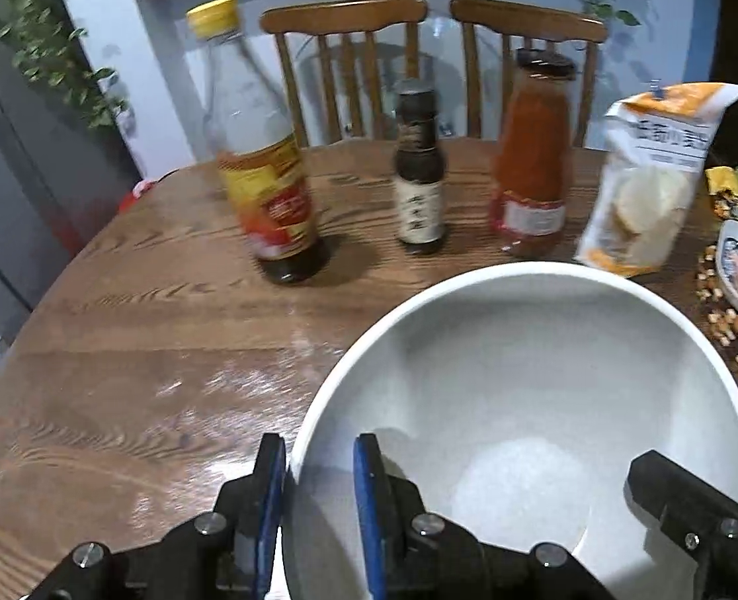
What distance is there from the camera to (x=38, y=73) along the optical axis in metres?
0.687

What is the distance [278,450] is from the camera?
0.344 feet

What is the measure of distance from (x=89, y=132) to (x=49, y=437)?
45.13 inches

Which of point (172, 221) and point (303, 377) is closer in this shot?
point (303, 377)

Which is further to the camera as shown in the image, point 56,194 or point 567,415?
point 56,194

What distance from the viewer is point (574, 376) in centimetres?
13.1

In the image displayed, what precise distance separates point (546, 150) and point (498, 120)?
39.30 inches

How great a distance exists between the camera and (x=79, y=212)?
3.239 ft

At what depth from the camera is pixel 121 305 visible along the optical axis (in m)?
0.368

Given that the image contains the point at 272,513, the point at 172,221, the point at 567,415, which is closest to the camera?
the point at 272,513

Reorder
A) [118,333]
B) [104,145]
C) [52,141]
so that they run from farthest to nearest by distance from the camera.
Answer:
[104,145]
[52,141]
[118,333]

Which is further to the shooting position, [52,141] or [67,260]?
[67,260]

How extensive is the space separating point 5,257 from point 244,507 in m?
1.438

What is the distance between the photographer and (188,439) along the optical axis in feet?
0.878

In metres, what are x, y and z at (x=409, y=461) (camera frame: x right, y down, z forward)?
(0.015, 0.056, 0.134)

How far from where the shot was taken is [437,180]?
0.315 metres

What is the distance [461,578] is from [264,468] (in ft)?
0.190

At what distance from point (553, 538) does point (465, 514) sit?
0.038 metres

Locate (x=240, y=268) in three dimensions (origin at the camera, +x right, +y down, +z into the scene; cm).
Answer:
(-12.6, -3.3, 38.5)

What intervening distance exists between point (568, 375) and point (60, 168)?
1.292m

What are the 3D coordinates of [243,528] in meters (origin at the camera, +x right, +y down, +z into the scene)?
(-0.026, 0.048, 0.073)

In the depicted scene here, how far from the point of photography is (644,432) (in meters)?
0.115

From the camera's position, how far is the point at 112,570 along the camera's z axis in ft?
0.181
